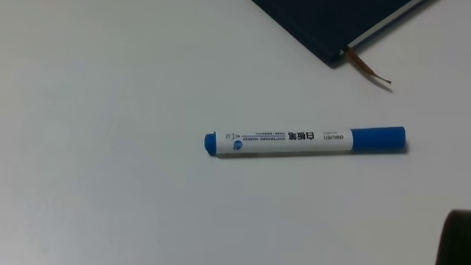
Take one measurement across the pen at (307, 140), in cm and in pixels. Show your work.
Real span ≈ 14.2 cm
Endpoints: (204, 144), (405, 138)
Span in the image = √((405 - 204)² + (144 - 138)²) = 201 px
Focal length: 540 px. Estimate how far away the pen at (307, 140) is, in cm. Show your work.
Depth = focal length × real span / span in the image = 540 × 14.2 / 201 = 38.1 cm
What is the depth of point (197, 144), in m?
0.395
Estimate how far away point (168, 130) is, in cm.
40.2
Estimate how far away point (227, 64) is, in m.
0.437
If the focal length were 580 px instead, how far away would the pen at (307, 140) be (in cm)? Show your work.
Depth = focal length × real span / span in the image = 580 × 14.2 / 201 = 41.0 cm
